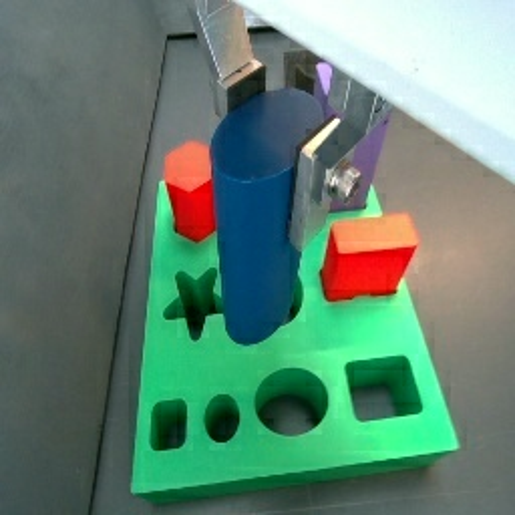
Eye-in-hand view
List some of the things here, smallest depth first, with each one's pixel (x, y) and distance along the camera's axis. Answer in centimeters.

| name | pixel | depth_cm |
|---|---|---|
| red hexagonal block | [369, 256] | 23.9 |
| green shape sorting board | [365, 371] | 26.3 |
| red hexagonal block | [188, 178] | 27.4 |
| purple block | [369, 149] | 27.6 |

